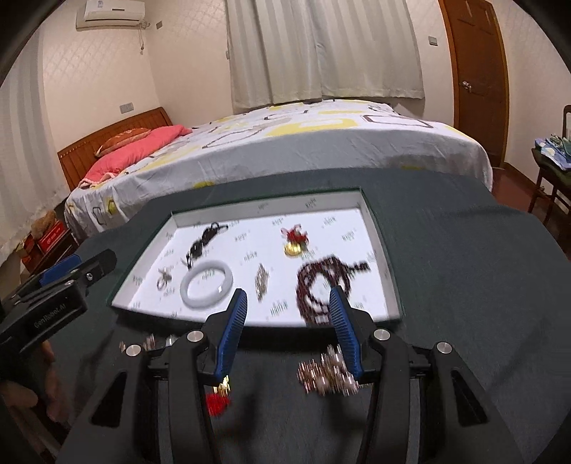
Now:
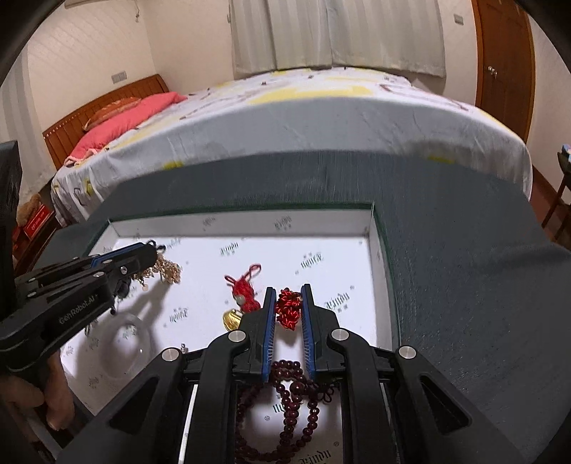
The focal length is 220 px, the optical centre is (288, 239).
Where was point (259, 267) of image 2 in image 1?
[299, 225]
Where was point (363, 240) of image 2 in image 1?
[357, 209]
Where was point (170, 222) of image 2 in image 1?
[232, 209]
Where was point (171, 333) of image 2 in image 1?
[246, 266]
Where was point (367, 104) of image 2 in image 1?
[353, 133]
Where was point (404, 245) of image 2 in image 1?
[382, 212]
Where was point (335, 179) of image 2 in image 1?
[336, 185]
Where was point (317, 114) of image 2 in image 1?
[319, 142]
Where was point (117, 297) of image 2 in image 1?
[190, 259]
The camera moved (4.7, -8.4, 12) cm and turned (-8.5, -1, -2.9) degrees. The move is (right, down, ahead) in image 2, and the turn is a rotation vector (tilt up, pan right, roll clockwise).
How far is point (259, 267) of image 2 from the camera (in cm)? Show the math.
Match in image 1: (299, 225)
Lens distortion: small
Corrected for the turn = (299, 225) rotated by (8.5, 1, 2.9) degrees = (305, 192)
Parallax in y = 192 - 267 = -75 px
Pixels from centre = 192 - 239 = -47 px
Depth = (focal length * move down - pixels from centre * move ahead) / parallax = (220 * (-8.4) - (-47) * 12) / (-75) = (-1848 - (-564)) / (-75) = -1284 / (-75) = 17.1 cm
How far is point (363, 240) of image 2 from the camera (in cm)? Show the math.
Match in image 1: (357, 209)
Lens distortion: small
Corrected for the turn = (357, 209) rotated by (8.5, 1, 2.9) degrees = (366, 178)
Parallax in y = 178 - 240 = -62 px
Pixels from centre = 178 - 239 = -61 px
Depth = (focal length * move down - pixels from centre * move ahead) / parallax = (220 * (-8.4) - (-61) * 12) / (-62) = (-1848 - (-732)) / (-62) = -1116 / (-62) = 18.0 cm
